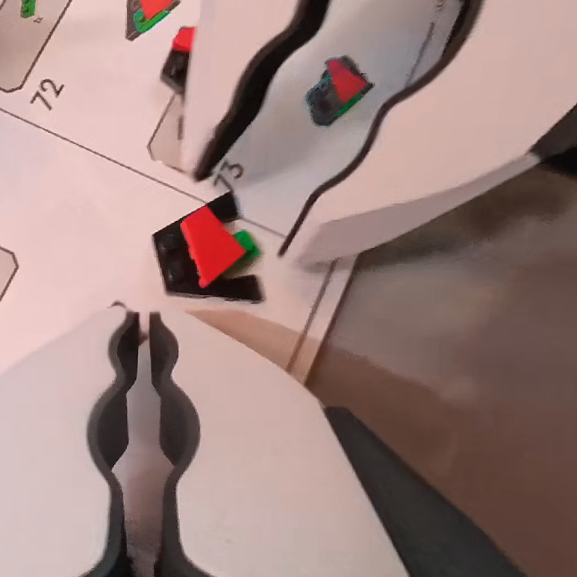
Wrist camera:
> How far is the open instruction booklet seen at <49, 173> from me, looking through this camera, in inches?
6.3 in
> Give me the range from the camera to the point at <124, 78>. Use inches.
6.9 in
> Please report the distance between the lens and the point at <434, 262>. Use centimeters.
18.4 cm
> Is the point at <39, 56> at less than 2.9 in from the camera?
no
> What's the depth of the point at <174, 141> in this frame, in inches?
6.8 in
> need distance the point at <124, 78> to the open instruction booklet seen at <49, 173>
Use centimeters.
3.6 cm
